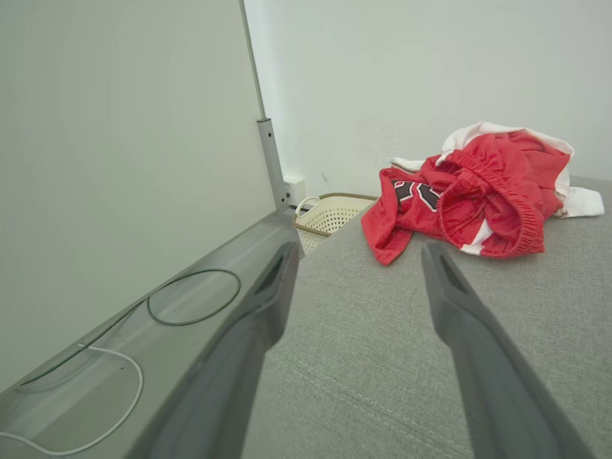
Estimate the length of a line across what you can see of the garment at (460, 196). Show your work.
Physical size: about 19.1 cm
Opposite edges: (377, 201), (555, 191)
Size in pixels = sqrt((555 - 377)^2 + (201 - 191)^2) = 178 px
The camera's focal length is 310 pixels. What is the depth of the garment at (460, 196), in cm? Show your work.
Depth = focal length * physical size / size in pixels = 310 * 19.1 / 178 = 33.3 cm
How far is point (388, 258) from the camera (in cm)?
30.8
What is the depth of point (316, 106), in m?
0.879
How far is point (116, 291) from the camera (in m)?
0.668
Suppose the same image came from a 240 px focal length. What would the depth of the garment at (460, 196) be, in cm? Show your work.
Depth = focal length * physical size / size in pixels = 240 * 19.1 / 178 = 25.8 cm
